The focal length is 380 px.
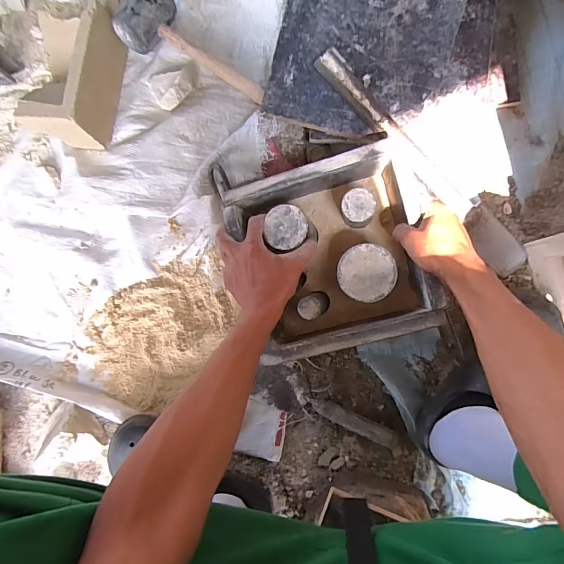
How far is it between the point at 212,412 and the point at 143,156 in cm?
46.7

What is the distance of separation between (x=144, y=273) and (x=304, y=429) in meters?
0.364

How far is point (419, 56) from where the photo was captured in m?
0.553

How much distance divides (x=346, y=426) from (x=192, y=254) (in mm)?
367

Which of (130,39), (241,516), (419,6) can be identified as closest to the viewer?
(241,516)

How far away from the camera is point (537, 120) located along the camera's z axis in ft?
1.899

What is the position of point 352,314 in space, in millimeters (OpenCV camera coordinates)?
(103, 48, 567)

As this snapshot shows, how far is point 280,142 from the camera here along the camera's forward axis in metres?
0.644

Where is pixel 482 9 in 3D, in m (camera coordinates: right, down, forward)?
(0.283, -0.382, 0.555)

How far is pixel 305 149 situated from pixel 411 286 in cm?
27.8

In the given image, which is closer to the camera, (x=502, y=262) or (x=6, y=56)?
(x=502, y=262)

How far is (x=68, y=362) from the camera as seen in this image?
639 mm

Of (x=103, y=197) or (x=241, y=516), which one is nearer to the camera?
(x=241, y=516)

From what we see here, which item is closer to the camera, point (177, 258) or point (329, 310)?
point (329, 310)

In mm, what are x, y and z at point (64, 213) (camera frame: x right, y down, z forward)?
(-375, -118, 655)

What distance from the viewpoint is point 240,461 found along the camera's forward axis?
61.5cm

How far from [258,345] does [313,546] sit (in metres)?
0.196

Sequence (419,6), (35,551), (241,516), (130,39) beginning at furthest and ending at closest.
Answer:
(130,39)
(419,6)
(241,516)
(35,551)

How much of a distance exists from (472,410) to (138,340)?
0.504 meters

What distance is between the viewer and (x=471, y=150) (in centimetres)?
58.0

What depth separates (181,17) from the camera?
0.643 meters

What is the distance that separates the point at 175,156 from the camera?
637mm

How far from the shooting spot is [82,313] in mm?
636
